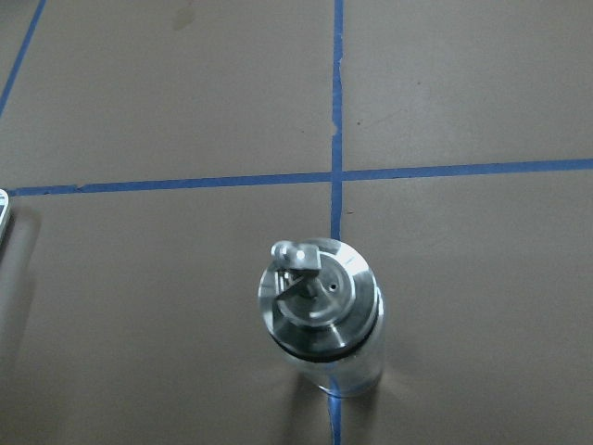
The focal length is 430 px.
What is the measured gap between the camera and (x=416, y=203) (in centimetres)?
37.2

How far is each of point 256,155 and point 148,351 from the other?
0.661 feet

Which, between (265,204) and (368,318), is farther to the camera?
(265,204)

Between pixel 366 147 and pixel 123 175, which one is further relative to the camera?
pixel 123 175

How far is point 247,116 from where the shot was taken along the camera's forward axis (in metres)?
0.440

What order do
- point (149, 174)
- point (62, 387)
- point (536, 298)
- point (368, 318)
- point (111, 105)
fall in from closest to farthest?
point (368, 318) → point (536, 298) → point (62, 387) → point (149, 174) → point (111, 105)

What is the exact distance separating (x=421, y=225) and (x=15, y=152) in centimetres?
43.5

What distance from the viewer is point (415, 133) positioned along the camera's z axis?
40.1 centimetres

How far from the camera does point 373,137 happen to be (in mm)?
406

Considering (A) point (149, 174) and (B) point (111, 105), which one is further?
(B) point (111, 105)

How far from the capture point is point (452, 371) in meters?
0.313

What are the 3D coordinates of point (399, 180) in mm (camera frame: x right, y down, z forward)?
(91, -37, 384)

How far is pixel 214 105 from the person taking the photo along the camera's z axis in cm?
45.3

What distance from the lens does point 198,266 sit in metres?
0.379

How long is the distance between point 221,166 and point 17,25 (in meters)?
0.389

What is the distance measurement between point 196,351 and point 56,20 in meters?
0.480

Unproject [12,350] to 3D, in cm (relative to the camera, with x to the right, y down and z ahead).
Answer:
(-24.9, 11.3, 37.2)

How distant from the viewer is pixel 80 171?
1.458 feet

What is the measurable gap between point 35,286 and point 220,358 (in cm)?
19.5

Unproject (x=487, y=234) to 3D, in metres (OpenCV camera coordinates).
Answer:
(0.156, 0.011, 0.351)

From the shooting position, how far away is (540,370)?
30.5 centimetres

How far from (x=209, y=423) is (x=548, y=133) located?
37.4cm

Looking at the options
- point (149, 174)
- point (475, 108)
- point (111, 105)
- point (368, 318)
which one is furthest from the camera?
point (111, 105)
